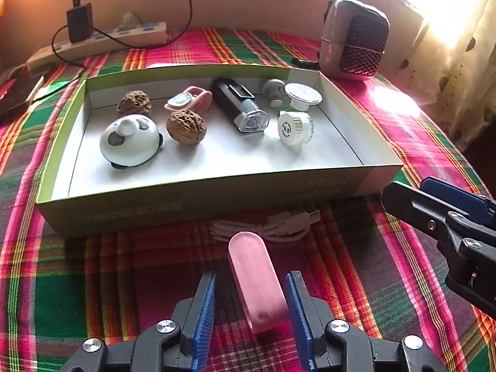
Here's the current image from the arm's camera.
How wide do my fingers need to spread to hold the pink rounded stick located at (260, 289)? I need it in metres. 0.02
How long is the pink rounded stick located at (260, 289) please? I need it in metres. 0.05
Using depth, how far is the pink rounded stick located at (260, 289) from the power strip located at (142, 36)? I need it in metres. 0.40
